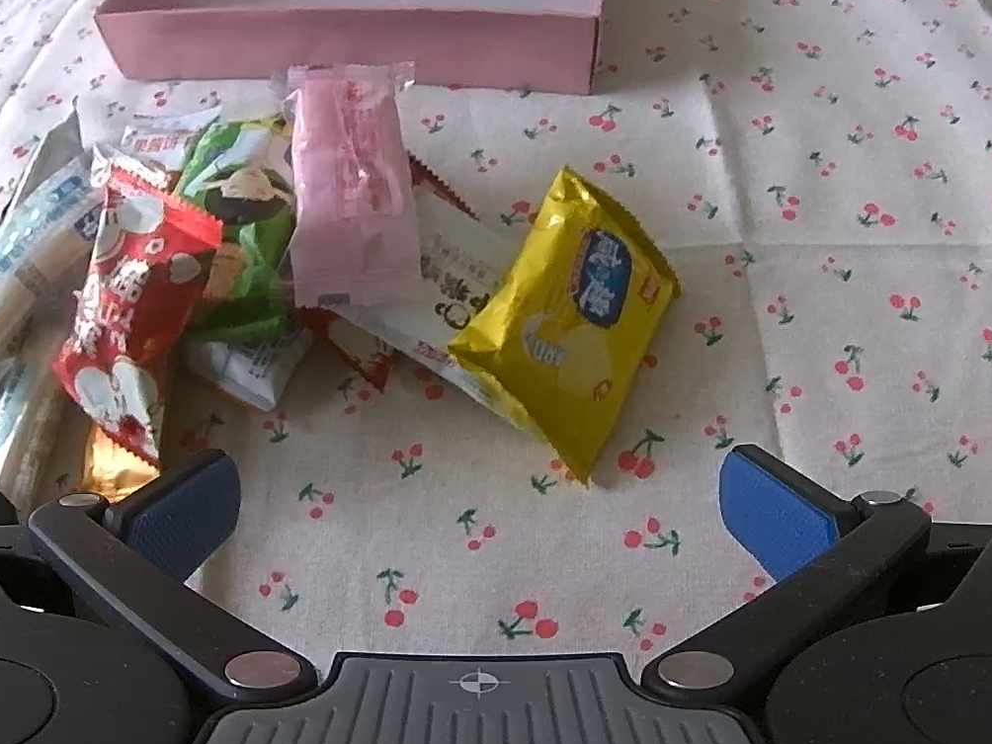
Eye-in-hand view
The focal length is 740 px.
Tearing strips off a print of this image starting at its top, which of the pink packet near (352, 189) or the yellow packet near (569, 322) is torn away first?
the pink packet
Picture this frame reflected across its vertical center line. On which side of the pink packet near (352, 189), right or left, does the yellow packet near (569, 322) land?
left
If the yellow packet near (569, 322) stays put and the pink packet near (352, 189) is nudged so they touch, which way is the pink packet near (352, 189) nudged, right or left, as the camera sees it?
right
